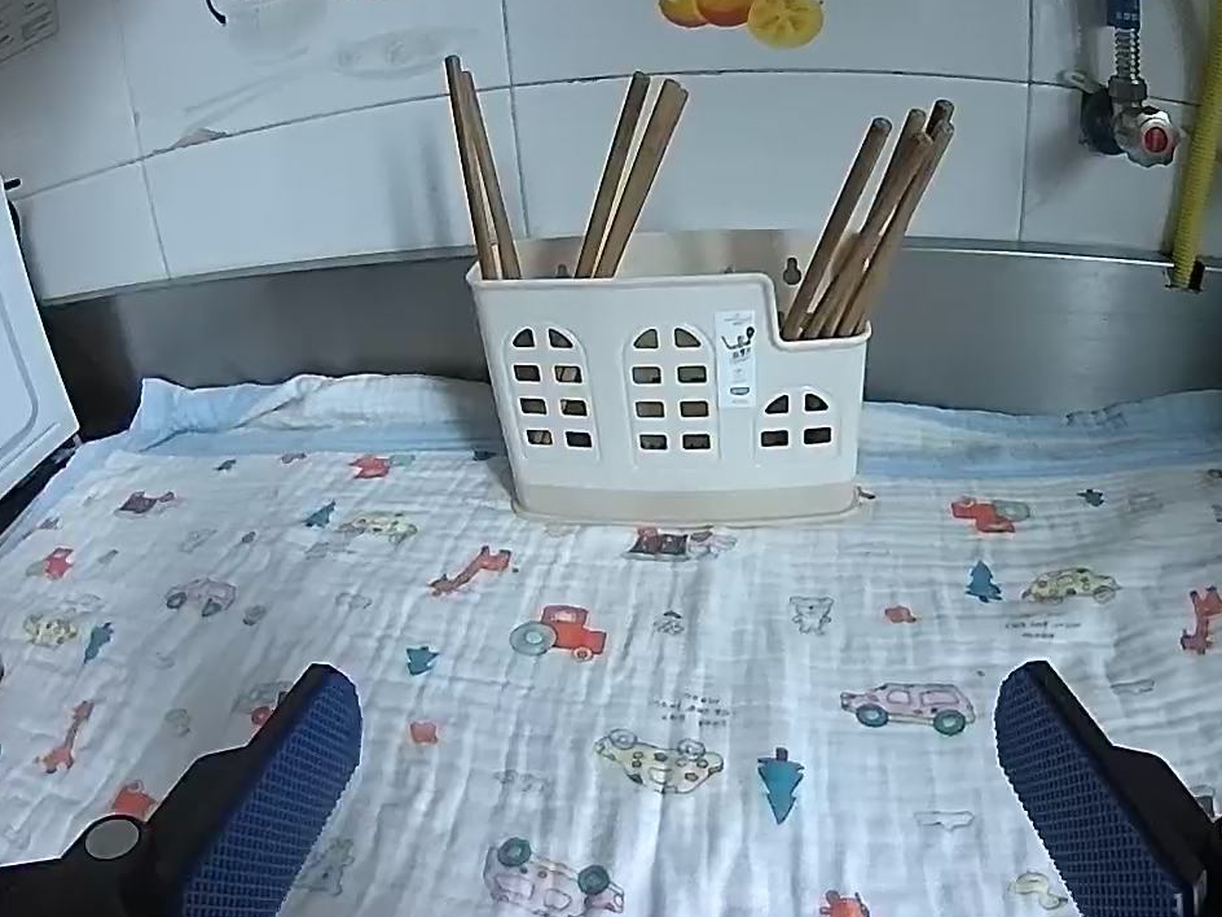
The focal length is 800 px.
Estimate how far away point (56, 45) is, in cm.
45.5
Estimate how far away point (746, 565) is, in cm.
39.4
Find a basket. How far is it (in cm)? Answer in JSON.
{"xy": [656, 394], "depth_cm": 38.7}
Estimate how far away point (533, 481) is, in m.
0.431
